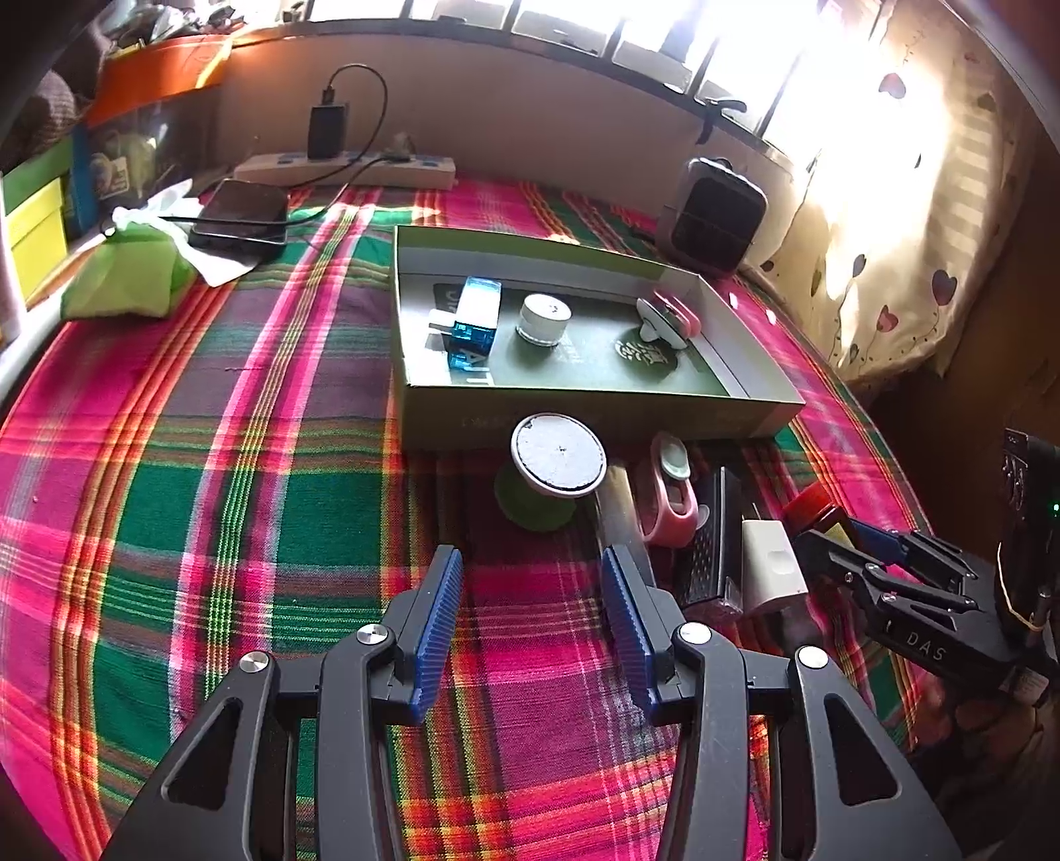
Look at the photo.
Ignore everything else; how wide is the white jar?
roughly 27 mm

What is the true 3D distance from the white jar near (544, 318) to the green tray near (596, 416)?
roughly 74 mm

the depth at the charger?
roughly 302 mm

Give me the direct distance from the blue box near (474, 325) to the phone near (242, 212).
roughly 227 mm

